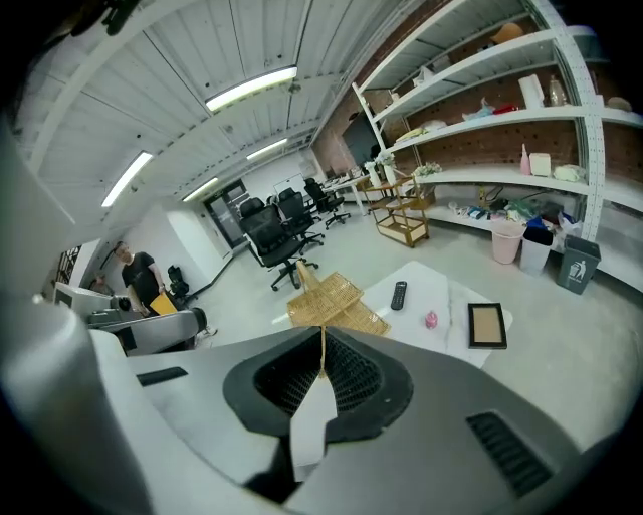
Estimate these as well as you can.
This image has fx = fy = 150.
The spot at (253, 168) and the spot at (364, 215): which is further from the camera? The spot at (253, 168)
In this photo, does the spot at (230, 143) lie less than 2 m from the point the shot was taken from? No
How much distance separates the camera from the spot at (277, 128)? (in meters) 3.29 m
Which has the lower depth value, the spot at (419, 329) or the spot at (233, 137)? The spot at (419, 329)
How far away does the spot at (205, 236) sit from the point where this was shot? (in meters) 4.28 m
Not the pixel distance, the real one: how far is the spot at (233, 137) from the spot at (230, 143)? (in meters) 0.21 m
